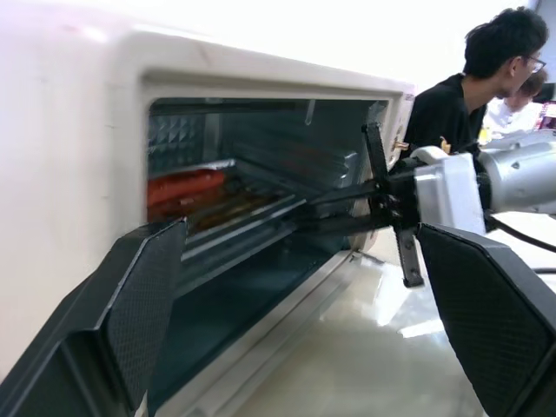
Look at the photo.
**Question:** Taking 200 mm as the threshold, is the spot at pixel (76, 178) beyond it from the camera?
**Answer:** No.

**Question:** Find the depth of the spot at pixel (249, 319). I need it in millimeters. Roughly is fine. Tell me briefly.
**Answer:** 262 mm.

**Question:** Estimate how far from the lens the spot at pixel (147, 234) is. I need it in millimeters. Roughly is fine. Answer in a sentence.
**Answer:** That's 84 mm.

**Question:** please estimate depth for the spot at pixel (502, 69)
I need it in millimeters. Roughly is fine. Tell me briefly.
**Answer:** Approximately 975 mm.

**Question:** Measure how far the spot at pixel (249, 319) and the spot at pixel (147, 234) are from each other. I need it in millimeters. Roughly is fine. Tell me briefly.
**Answer:** Just about 194 mm.

**Question:** The spot at pixel (354, 321) or the spot at pixel (62, 224), which one's closer? Answer in a sentence.
**Answer:** The spot at pixel (62, 224) is closer.

**Question:** what is distance of the spot at pixel (321, 307) to the camera
I need it in millimeters. Roughly is fine. Tell me briefly.
**Answer:** Somewhere near 295 mm.

**Question:** Can you estimate how far the spot at pixel (76, 178) is from the spot at pixel (502, 69)? I need it in millimeters. Roughly is fine. Answer in a sentence.
**Answer:** It's about 1192 mm.

